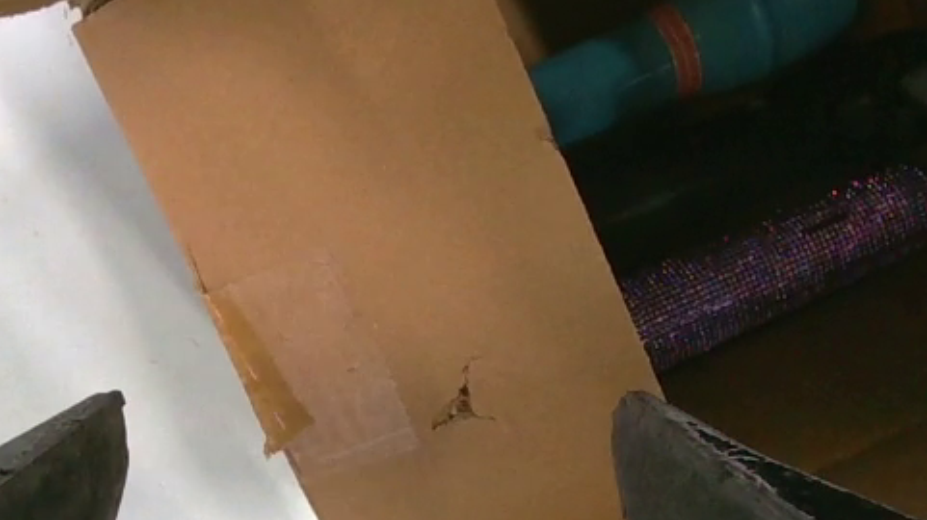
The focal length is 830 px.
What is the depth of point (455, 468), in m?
0.218
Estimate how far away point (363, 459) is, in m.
0.221
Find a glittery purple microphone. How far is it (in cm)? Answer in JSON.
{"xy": [714, 293], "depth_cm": 30.2}
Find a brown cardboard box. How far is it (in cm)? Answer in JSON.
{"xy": [299, 49], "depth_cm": 20.1}
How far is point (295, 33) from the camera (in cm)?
20.1
